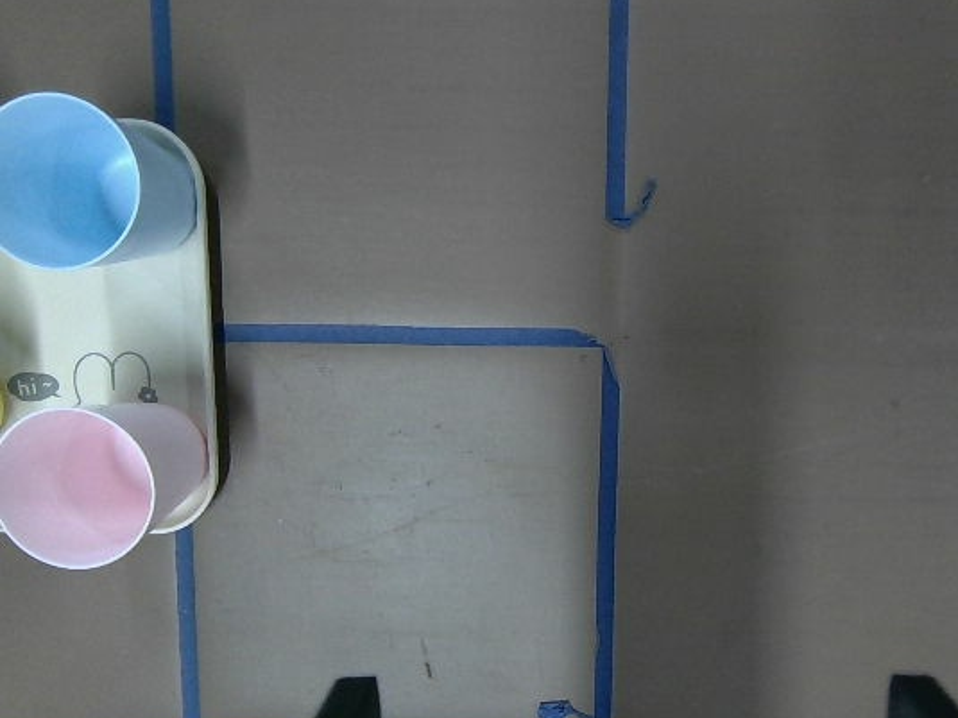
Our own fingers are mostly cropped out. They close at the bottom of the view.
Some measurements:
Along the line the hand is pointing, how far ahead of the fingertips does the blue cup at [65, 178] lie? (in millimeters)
274 mm more.
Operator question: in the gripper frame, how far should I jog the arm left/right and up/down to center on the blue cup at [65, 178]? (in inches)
Shift 10.8 in to the left and 5.4 in up.
